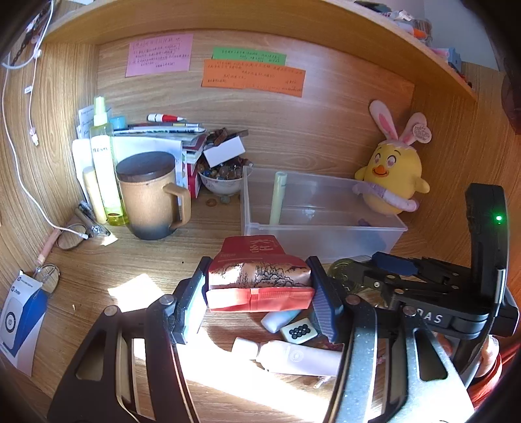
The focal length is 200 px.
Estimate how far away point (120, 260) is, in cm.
23.2
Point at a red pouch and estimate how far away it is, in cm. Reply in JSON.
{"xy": [232, 267], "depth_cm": 9.7}
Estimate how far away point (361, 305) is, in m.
0.069
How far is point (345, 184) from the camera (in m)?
0.387
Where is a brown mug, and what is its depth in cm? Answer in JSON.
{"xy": [150, 193], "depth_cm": 23.0}
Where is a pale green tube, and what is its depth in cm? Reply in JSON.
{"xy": [279, 187], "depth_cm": 26.5}
